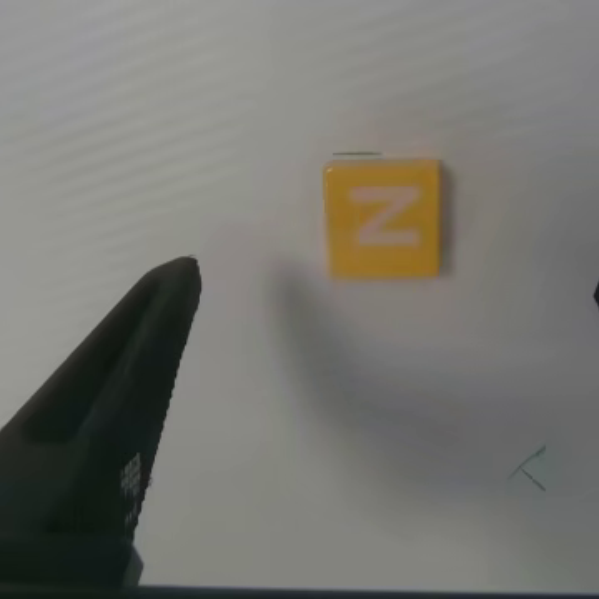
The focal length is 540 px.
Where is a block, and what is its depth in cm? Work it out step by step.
Position in the image: (380, 192)
Edge pixels: (381, 160), (381, 277)
Span in the image = 277 − 160 = 117 px
Actual span ≈ 3.0 cm
Distance from the camera = focal length × actual span ÷ span in the image = 540 × 3.0 ÷ 117 = 13.8 cm
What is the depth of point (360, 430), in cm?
18.0
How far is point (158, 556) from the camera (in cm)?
20.6
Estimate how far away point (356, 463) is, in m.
0.185
